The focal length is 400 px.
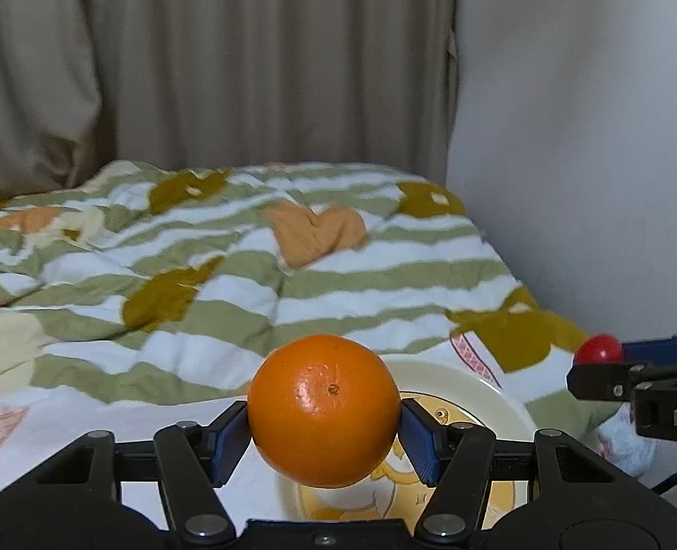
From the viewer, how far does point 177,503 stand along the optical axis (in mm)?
64

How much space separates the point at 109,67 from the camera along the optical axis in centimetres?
96.1

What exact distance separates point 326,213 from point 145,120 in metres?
0.723

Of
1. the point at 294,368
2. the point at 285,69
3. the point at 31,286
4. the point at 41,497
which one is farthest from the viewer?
the point at 285,69

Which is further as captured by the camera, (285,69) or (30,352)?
(285,69)

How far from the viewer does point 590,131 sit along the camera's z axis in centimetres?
70.1

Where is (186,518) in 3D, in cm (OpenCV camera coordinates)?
(-2.7, 4.3, 5.9)

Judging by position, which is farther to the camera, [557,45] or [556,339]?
[557,45]

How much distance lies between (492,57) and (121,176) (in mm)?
1118

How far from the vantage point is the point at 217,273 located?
0.698 meters

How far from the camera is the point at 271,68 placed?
1.132 metres

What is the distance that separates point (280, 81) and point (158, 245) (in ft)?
2.229

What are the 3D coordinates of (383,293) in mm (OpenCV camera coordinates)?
(84, 35, 748)

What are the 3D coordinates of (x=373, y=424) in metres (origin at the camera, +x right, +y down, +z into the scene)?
(0.012, 0.049, 0.126)

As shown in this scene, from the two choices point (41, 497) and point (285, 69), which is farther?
point (285, 69)

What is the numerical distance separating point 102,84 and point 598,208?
1.359 m

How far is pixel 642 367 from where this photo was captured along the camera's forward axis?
0.136m

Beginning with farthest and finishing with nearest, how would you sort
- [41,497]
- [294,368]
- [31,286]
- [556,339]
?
1. [31,286]
2. [556,339]
3. [294,368]
4. [41,497]

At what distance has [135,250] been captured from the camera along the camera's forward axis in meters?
0.811

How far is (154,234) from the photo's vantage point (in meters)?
0.856

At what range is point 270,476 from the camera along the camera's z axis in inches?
10.48

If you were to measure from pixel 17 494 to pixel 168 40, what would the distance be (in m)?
1.313

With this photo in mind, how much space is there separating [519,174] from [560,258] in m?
0.255
